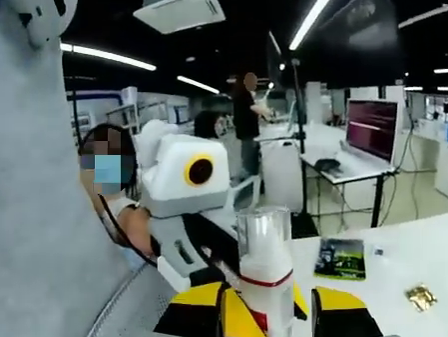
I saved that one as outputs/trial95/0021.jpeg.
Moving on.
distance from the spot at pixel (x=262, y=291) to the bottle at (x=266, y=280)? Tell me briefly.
About 0.8 cm, straight-line.

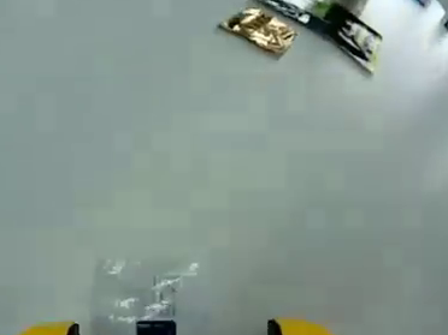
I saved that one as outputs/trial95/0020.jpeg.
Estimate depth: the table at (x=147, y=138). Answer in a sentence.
Its depth is about 15.8 cm.

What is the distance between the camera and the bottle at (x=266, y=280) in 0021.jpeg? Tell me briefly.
9.9 cm or so.

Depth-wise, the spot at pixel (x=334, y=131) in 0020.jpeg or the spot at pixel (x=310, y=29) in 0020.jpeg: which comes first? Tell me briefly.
Looks like the spot at pixel (x=334, y=131) in 0020.jpeg.

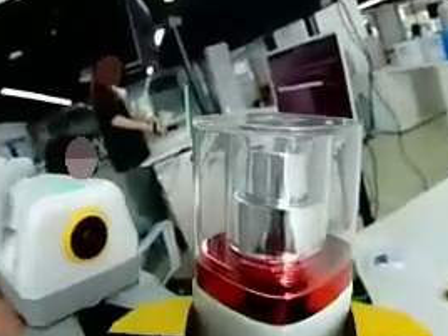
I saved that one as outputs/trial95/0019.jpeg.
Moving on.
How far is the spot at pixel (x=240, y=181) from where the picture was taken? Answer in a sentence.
It's roughly 8.2 cm from the lens.

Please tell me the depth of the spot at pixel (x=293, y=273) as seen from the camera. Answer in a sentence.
The camera is 8.2 cm from the spot at pixel (x=293, y=273).

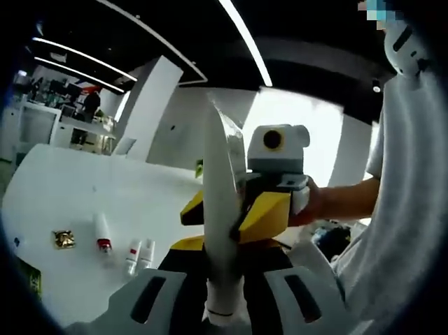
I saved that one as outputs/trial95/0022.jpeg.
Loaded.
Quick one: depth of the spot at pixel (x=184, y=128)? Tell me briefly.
Roughly 324.1 cm.

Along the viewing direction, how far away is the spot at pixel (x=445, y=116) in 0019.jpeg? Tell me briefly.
About 343.1 cm from the camera.

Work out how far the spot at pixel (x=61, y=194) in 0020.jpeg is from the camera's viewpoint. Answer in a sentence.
The spot at pixel (x=61, y=194) in 0020.jpeg sits about 13.5 cm away.

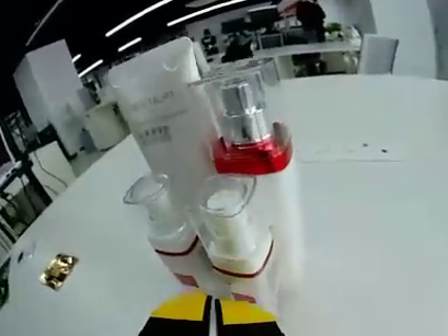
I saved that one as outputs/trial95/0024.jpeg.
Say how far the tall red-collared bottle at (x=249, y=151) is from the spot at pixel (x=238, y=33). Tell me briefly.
About 564.5 cm, straight-line.

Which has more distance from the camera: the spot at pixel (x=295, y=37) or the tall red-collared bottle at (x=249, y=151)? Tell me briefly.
Farther: the spot at pixel (x=295, y=37)

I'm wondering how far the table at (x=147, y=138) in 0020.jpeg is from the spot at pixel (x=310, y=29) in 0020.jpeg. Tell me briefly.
About 20.9 cm apart.

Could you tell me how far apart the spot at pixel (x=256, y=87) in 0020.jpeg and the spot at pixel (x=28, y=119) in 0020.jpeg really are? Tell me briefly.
Close to 17.6 cm.

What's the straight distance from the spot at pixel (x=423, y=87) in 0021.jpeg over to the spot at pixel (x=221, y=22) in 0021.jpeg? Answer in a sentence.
It's about 488.8 cm.

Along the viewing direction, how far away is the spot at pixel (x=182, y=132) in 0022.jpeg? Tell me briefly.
Around 324.3 cm.

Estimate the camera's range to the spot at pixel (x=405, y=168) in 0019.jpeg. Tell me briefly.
Close to 265.9 cm.

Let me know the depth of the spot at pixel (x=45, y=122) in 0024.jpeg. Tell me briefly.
Around 346.6 cm.

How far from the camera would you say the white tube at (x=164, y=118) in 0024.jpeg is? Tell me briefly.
11.9 cm from the camera.

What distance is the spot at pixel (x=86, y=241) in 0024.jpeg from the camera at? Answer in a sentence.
I'd estimate 29.7 cm.

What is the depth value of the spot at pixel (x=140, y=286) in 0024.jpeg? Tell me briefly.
Roughly 20.6 cm from the viewpoint.

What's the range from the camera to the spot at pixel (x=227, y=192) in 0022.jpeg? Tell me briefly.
Maybe 8.2 cm.

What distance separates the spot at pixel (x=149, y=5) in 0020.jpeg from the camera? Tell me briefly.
21.9 cm, roughly.

